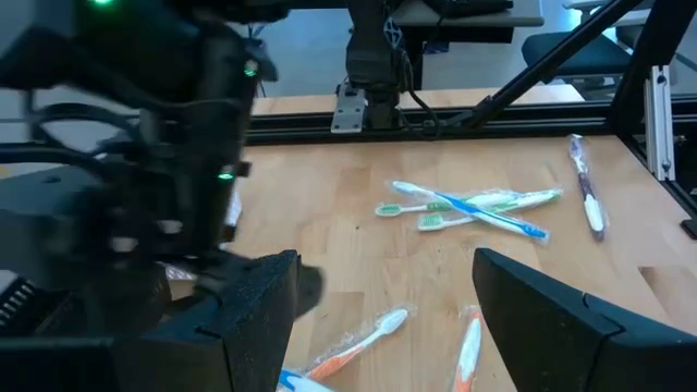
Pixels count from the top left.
What horizontal direction in the frame should the slim toothbrush at pixel (393, 319) be shifted so that it lines up with the gripper? Left.
In a straight line, is the green-and-white toothbrush at pixel (390, 210) within 60 cm of where the gripper's fingertips are? Return a boolean. True
Determine whether the slim toothbrush at pixel (393, 319) is down or up from the green-and-white toothbrush at pixel (390, 210) in the image. Down.
